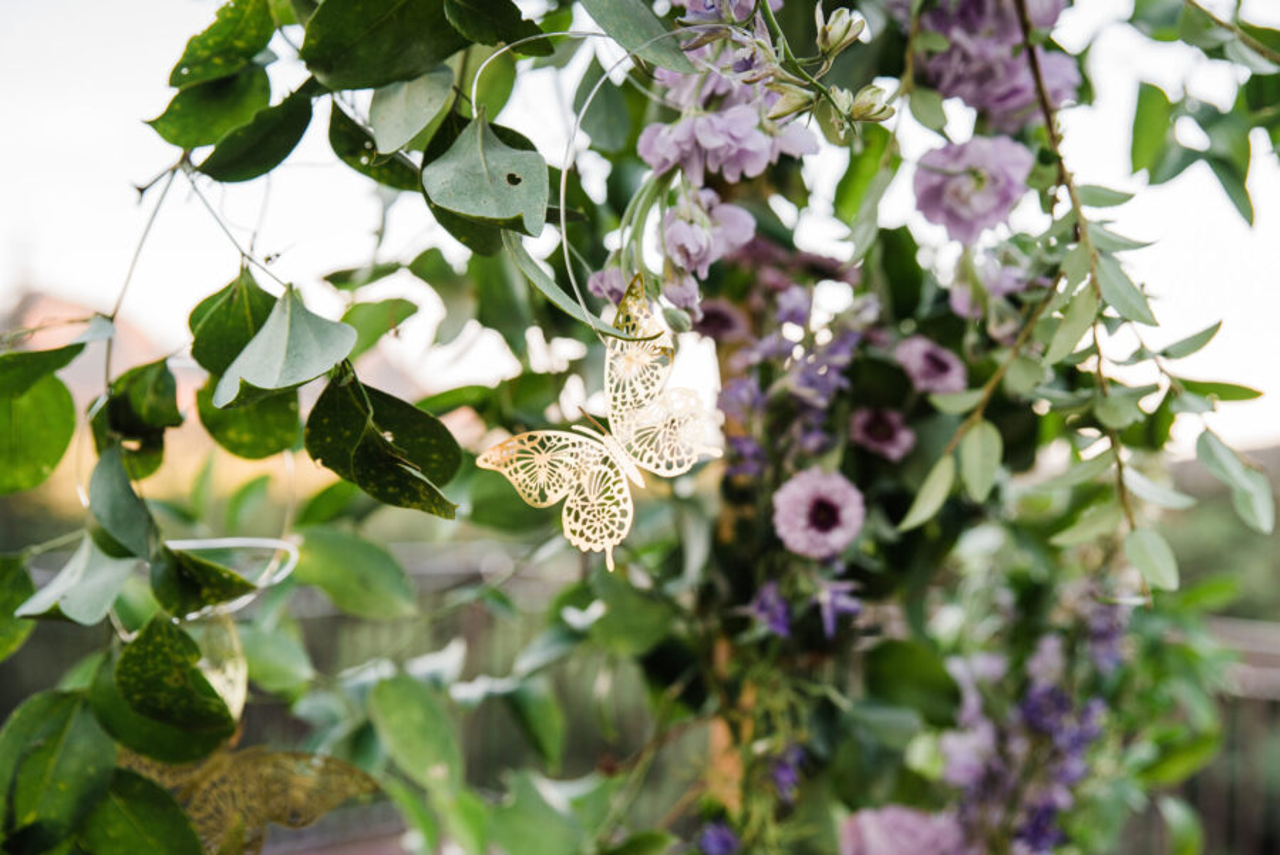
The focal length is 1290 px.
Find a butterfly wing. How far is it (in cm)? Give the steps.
Location: (636, 357)
Endpoints: (629, 411), (639, 279)
Apparent size = √((639 - 629)² + (411 - 279)²) = 132 px
True size ≈ 5.0 cm
Distance from the camera = focal length × true size / apparent size = 1290 × 5.0 / 132 = 48.9 cm
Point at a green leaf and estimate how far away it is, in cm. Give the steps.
Location: (380, 453)
Endpoints: (316, 403), (455, 505)
Apparent size = √((455 - 316)² + (505 - 403)²) = 172 px
True size ≈ 6.5 cm
Distance from the camera = focal length × true size / apparent size = 1290 × 6.5 / 172 = 48.8 cm
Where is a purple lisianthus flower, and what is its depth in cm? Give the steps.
Location: (972, 184)
Endpoints: (920, 211), (1031, 155)
Apparent size = √((1031 - 920)² + (211 - 155)²) = 124 px
True size ≈ 6.3 cm
Distance from the camera = focal length × true size / apparent size = 1290 × 6.3 / 124 = 65.5 cm
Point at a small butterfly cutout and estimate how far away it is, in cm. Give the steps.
Location: (622, 451)
Endpoints: (565, 534), (673, 343)
Apparent size = √((673 - 565)² + (534 - 343)²) = 219 px
True size ≈ 8.3 cm
Distance from the camera = focal length × true size / apparent size = 1290 × 8.3 / 219 = 48.9 cm
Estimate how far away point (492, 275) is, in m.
0.804
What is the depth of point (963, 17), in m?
0.686
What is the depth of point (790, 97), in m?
0.459
